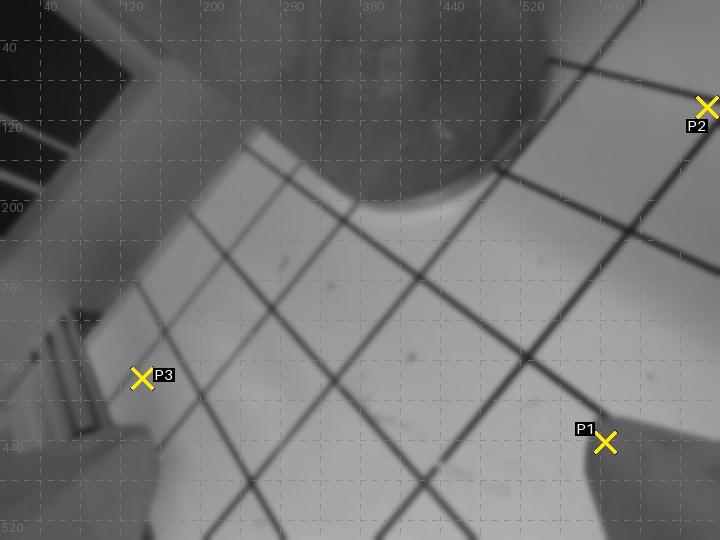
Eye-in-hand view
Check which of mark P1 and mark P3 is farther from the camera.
Mark P3
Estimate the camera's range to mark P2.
About 302 mm
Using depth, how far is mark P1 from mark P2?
About 309 mm
